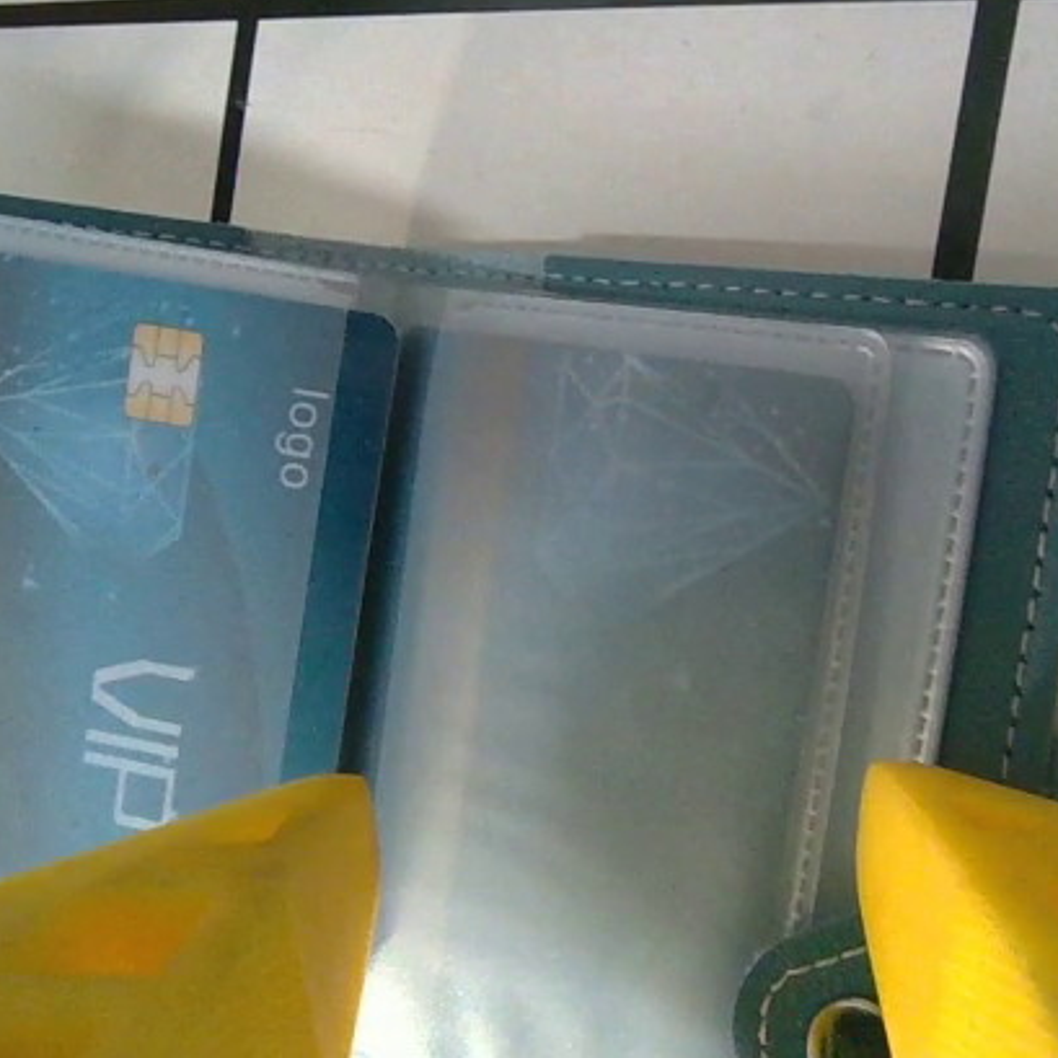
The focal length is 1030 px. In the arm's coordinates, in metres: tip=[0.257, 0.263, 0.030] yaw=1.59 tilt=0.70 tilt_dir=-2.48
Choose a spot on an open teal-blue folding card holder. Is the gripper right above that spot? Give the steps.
Open teal-blue folding card holder: at (1033, 490)
Going straight down, the gripper lands at: (668, 792)
Offset right in the image ~ 0.037 m
Offset up in the image ~ 0.030 m
Image right, in the arm's axes = (cos(yaw), sin(yaw)) = (cos(1.59), sin(1.59)) = (-0.019, 1.000)
Image up, in the arm's axes = (-sin(yaw), cos(yaw)) = (-1.000, -0.019)
Move = offset right * image right + offset up * image up = 0.037 * (-0.019, 1.000) + 0.030 * (-1.000, -0.019) = (-0.031, 0.036) m
Goal = tip + move = (0.257, 0.263) + (-0.031, 0.036) = (0.226, 0.299) m
Length of the move = sqrt((-0.031)**2 + 0.036**2) = 0.048 m
Lined up (within 0.02 m)? 0.048 >= 0.02, so no
